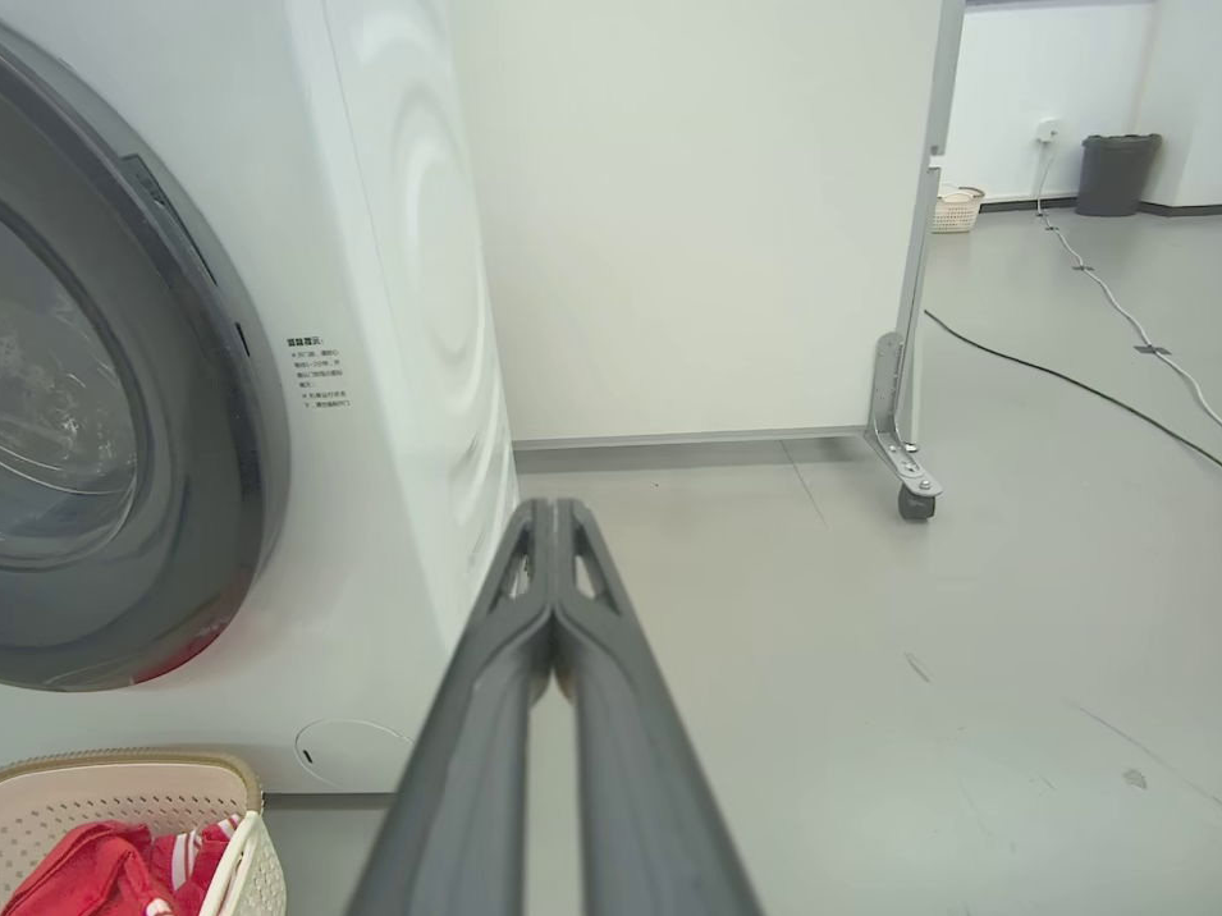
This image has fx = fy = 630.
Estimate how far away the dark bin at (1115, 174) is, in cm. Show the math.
Physical size ≈ 20.8 cm
Edge pixels: (1082, 170), (1148, 178)
Size in the image = √((1148 − 1082)² + (178 − 170)²) = 66 px
Depth = focal length × physical size ÷ size in the image = 630 × 20.8 ÷ 66 = 198.5 cm
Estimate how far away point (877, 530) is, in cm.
80.9
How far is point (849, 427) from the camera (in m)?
0.915
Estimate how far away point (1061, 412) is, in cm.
100.4
